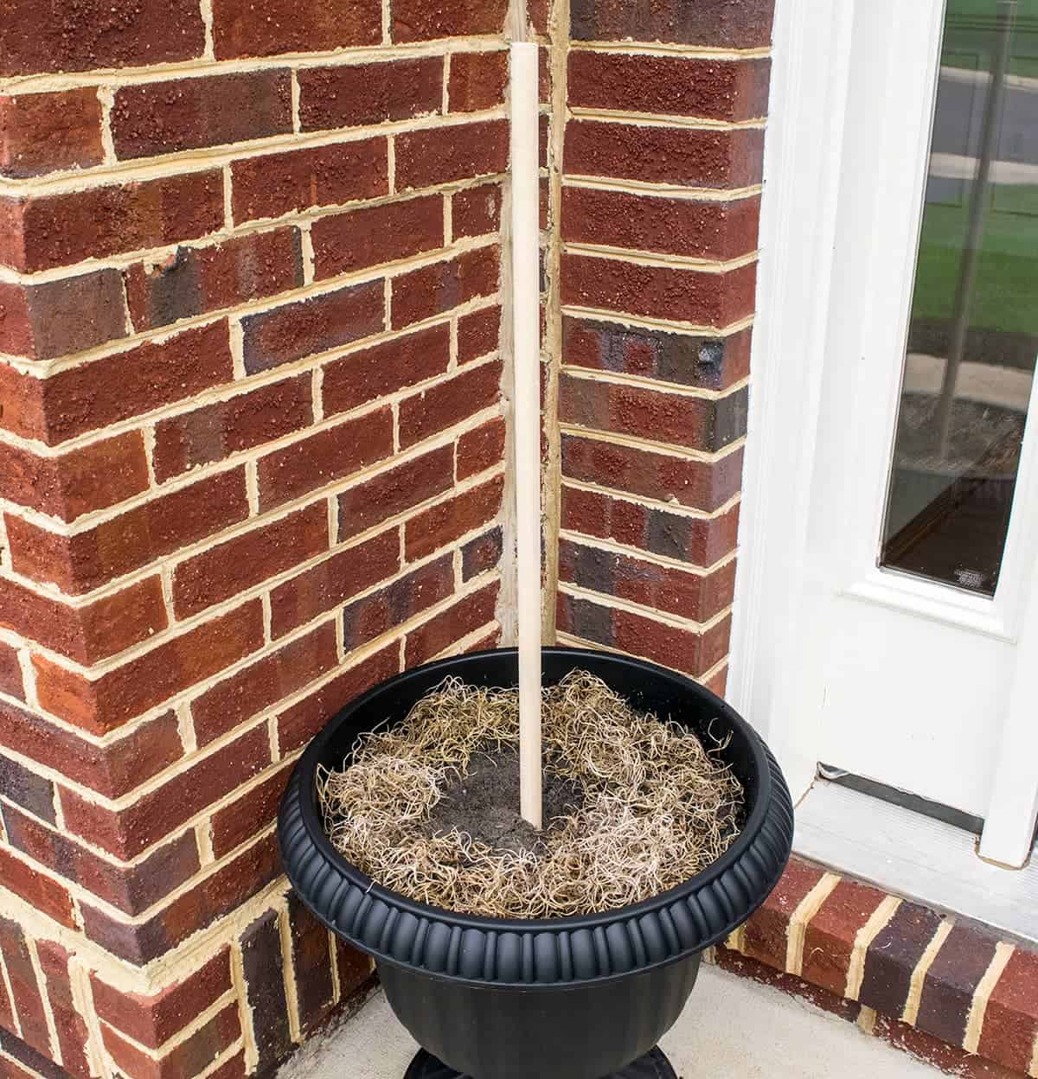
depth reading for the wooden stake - 1.68 metres
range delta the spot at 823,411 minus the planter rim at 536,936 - 0.46 metres
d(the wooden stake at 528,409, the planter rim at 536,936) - 0.47 metres
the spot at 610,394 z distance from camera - 2.10 metres
